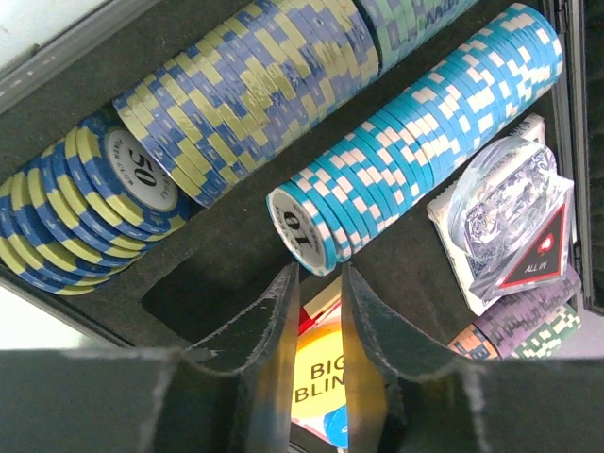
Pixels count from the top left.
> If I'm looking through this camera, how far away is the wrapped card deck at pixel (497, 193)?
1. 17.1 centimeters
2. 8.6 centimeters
1
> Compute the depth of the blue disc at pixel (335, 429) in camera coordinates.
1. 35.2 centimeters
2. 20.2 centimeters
2
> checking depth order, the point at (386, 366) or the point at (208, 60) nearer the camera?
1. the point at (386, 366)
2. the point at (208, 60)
1
